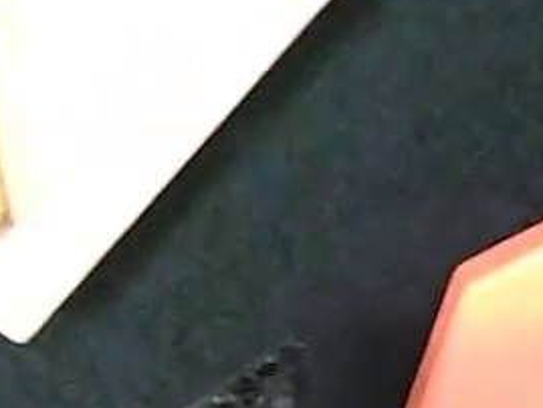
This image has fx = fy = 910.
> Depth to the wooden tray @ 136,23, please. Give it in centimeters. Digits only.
11.8
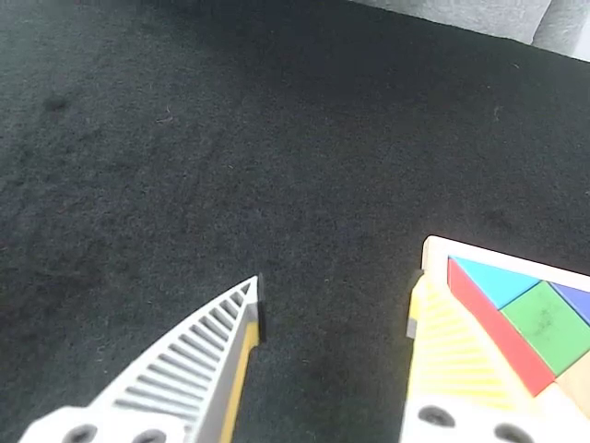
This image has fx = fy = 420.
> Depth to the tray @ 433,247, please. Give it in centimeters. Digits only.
21.8
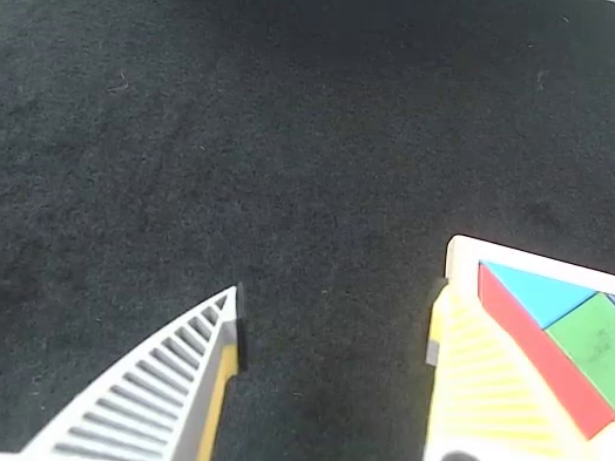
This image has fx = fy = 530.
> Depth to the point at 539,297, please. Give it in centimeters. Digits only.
21.6
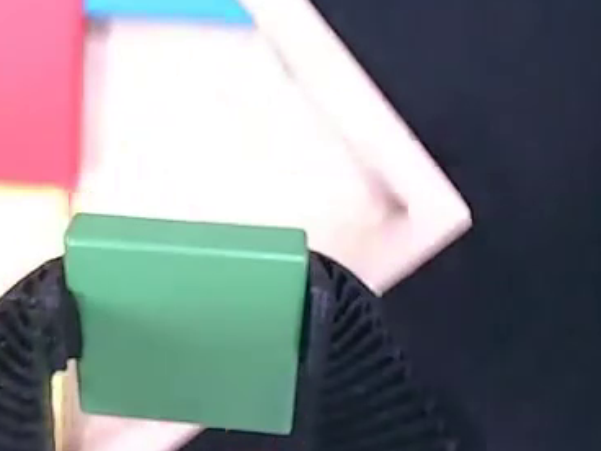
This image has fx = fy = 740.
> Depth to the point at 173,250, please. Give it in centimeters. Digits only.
11.7
